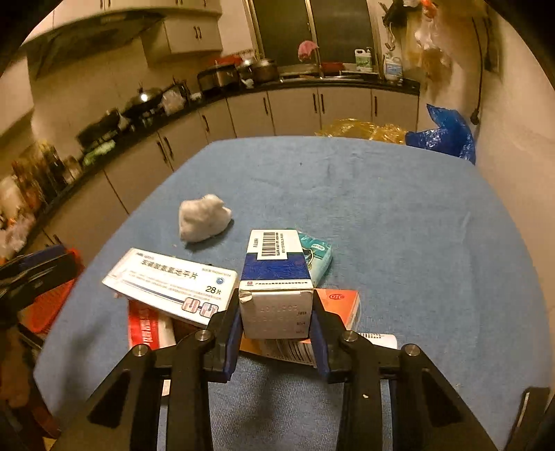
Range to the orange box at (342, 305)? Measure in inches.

5 inches

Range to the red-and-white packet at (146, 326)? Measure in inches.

6 inches

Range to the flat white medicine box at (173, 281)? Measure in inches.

6 inches

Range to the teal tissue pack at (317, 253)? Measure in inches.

8 inches

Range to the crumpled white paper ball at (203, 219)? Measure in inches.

9 inches

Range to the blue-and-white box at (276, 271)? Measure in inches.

4 inches

